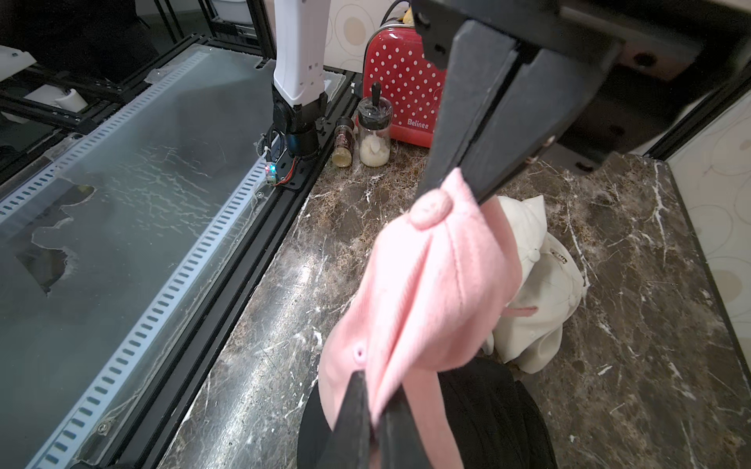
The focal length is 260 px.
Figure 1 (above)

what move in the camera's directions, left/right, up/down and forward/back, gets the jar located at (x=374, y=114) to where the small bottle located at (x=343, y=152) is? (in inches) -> 2.4 inches left; 1.7 inches down; 2.3 inches forward
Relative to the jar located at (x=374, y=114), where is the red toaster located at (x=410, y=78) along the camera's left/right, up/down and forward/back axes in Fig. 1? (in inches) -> 2.7 inches right; 2.8 inches up; 0.9 inches forward
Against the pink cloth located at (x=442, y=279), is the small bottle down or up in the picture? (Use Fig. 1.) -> up
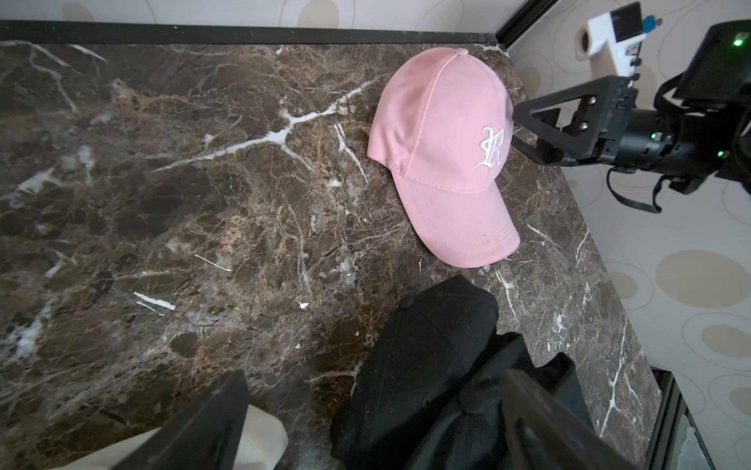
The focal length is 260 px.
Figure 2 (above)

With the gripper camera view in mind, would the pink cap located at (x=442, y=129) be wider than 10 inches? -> no
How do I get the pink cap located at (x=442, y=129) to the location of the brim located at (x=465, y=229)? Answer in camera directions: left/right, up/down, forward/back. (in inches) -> 1.6 inches right; 3.5 inches down; 1.9 inches forward
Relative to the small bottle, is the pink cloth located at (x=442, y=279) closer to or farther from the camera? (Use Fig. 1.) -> closer
